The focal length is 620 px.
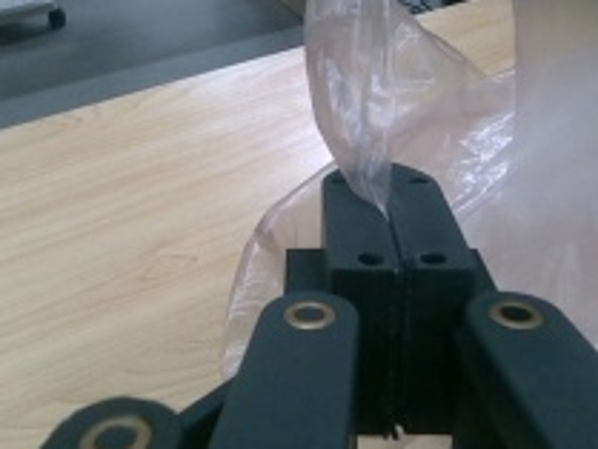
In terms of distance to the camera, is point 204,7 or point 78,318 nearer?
point 78,318

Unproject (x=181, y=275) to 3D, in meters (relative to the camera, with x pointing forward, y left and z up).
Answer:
(0.330, 0.062, -0.027)

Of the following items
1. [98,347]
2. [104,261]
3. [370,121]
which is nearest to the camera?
[370,121]

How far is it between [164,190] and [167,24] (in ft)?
5.31

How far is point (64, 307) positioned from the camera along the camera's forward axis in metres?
0.32

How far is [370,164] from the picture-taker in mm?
105

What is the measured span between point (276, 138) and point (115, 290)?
0.513 feet

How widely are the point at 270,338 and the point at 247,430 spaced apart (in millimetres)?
14

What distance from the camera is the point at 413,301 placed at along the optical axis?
80mm

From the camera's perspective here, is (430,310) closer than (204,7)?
Yes

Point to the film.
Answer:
(361, 81)

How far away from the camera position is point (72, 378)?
28.5 cm

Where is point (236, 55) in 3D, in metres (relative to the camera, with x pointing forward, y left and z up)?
(1.715, 0.176, 0.476)

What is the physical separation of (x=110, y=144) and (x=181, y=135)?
0.157ft

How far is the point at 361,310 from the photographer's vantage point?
8.1 centimetres

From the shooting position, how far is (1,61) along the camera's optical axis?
1.69 meters

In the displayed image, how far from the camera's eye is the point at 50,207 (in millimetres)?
371

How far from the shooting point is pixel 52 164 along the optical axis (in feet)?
1.32
